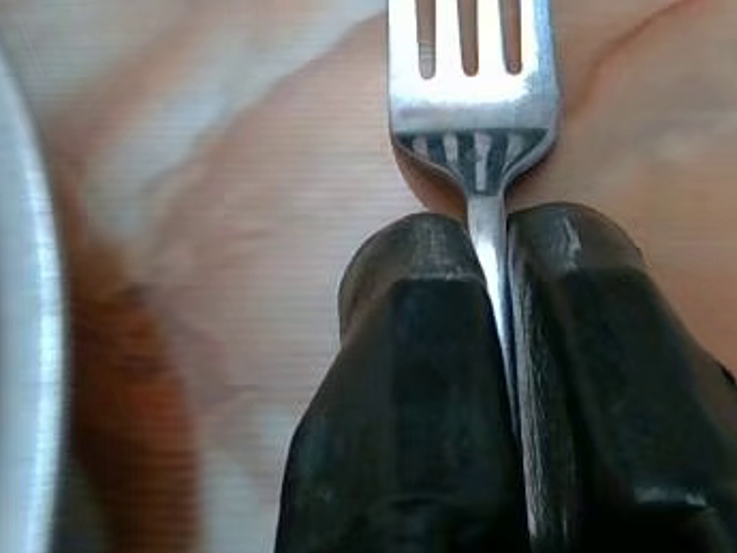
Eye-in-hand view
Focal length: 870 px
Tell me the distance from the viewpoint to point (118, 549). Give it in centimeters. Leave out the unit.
9.6
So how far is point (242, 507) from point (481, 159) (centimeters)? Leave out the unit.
5.5
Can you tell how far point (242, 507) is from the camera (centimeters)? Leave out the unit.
9.7
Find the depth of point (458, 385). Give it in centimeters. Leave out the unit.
6.7
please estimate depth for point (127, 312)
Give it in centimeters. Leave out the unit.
10.9
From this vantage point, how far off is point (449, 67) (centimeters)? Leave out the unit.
12.2
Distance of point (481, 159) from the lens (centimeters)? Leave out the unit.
11.6
